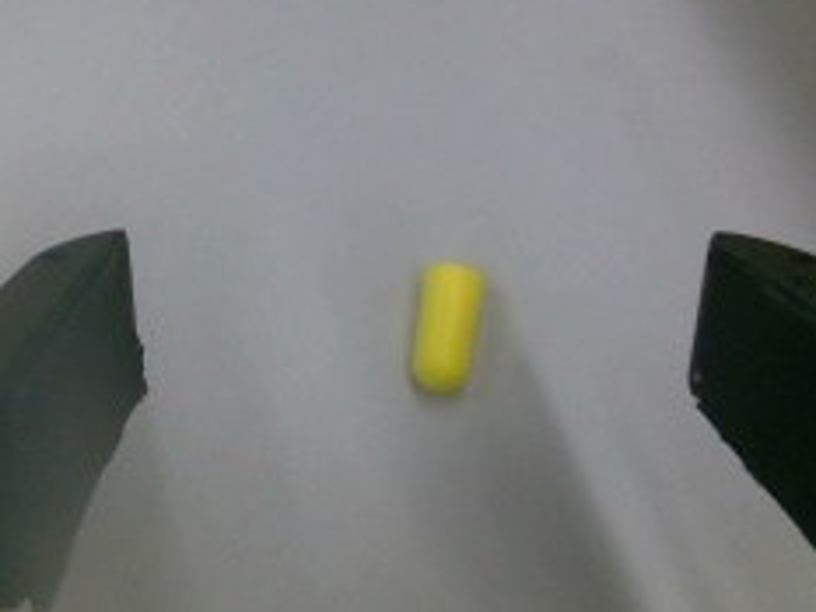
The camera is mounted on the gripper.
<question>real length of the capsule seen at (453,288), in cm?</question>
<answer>It measures roughly 2.5 cm.</answer>
